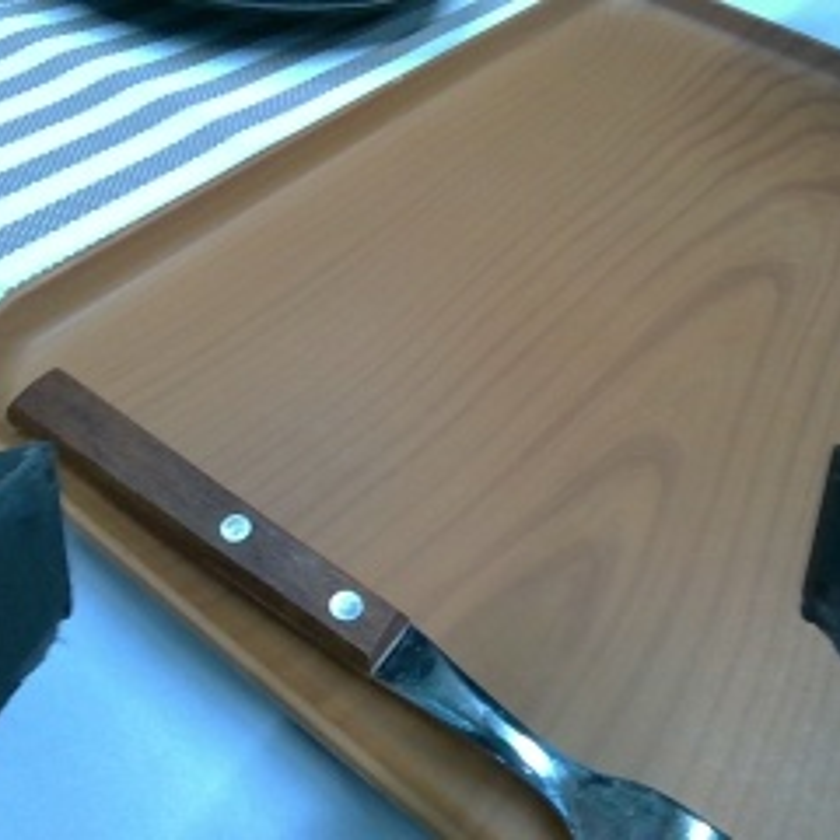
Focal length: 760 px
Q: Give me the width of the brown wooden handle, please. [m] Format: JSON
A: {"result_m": 0.013}
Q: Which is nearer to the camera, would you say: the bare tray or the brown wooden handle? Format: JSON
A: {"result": "brown wooden handle"}
